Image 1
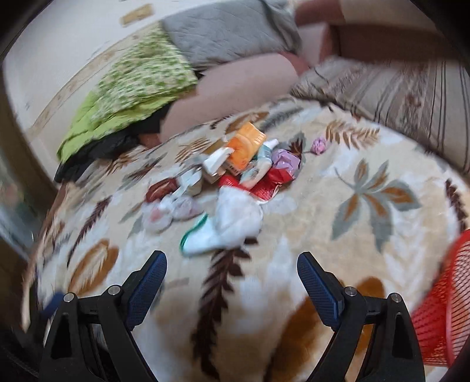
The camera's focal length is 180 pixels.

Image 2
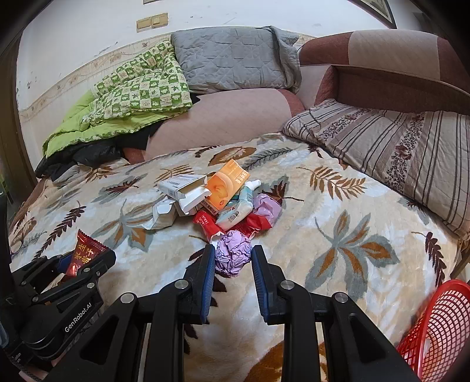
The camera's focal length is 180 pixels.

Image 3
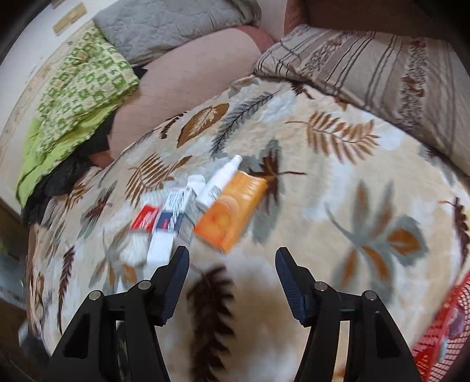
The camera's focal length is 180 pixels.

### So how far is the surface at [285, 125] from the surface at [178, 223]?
Approximately 0.237 m.

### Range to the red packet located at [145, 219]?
Approximately 0.230 m.

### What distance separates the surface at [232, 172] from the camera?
Approximately 0.254 m.

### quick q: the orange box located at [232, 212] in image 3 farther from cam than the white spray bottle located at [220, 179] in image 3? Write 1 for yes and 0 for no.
0

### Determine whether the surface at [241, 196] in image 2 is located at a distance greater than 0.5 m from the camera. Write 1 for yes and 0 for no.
0

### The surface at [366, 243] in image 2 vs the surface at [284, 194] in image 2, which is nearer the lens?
The surface at [366, 243] in image 2.

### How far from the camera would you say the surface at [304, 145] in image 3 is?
Approximately 0.253 m.

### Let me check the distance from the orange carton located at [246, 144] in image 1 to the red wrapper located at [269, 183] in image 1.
Approximately 0.087 m.

